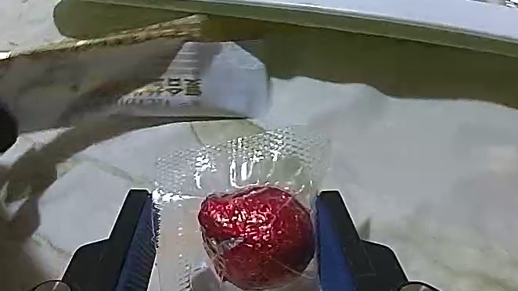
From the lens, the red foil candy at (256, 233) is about 10 centimeters away.
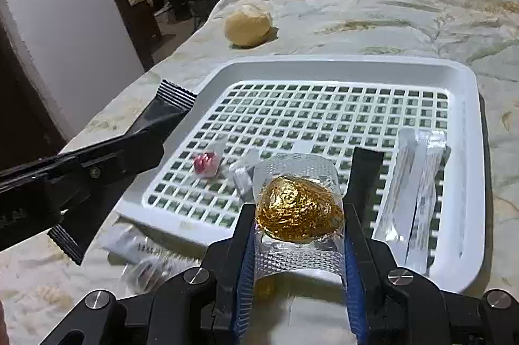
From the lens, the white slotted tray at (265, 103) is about 38 centimeters away.
